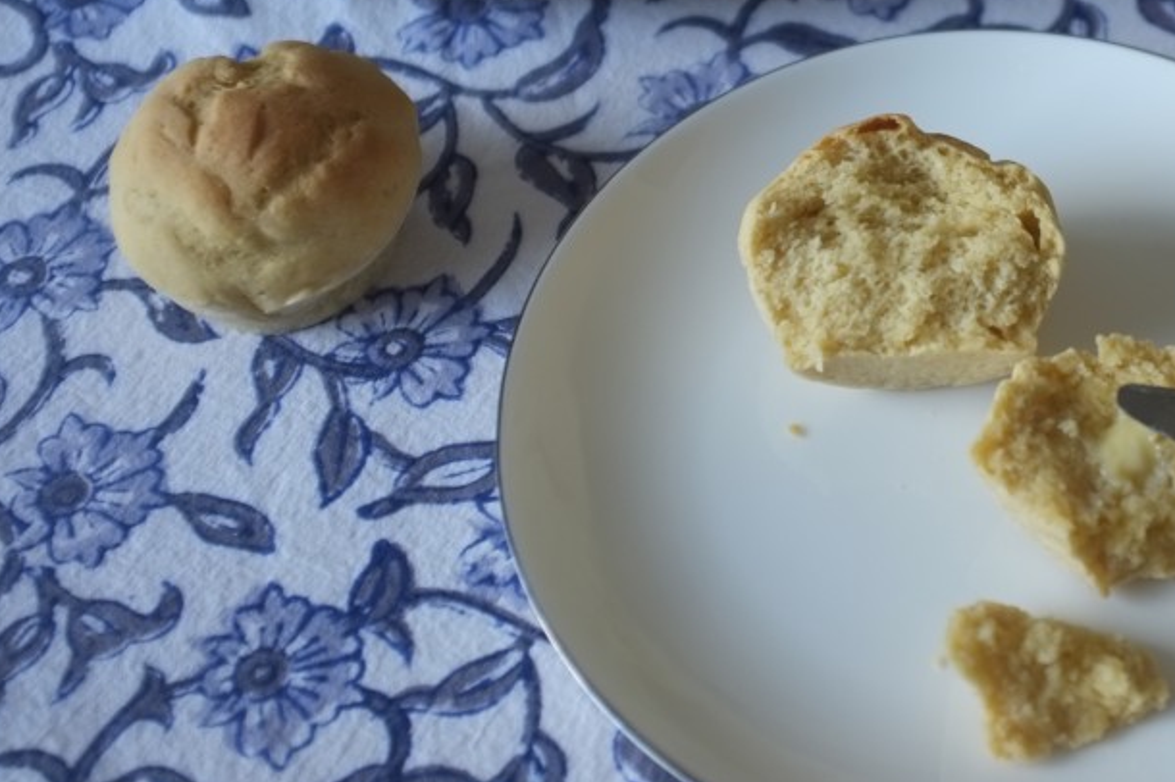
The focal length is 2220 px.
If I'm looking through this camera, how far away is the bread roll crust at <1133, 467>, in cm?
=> The camera is 44cm from the bread roll crust at <1133, 467>.
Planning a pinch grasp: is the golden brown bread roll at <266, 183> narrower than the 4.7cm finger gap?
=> No.
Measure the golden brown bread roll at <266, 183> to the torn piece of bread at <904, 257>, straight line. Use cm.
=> About 13cm apart.
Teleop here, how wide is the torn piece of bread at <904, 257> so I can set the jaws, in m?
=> roughly 0.07m
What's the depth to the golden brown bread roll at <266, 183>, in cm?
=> Estimated at 46cm.
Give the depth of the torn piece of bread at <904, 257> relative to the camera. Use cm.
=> 47cm from the camera.
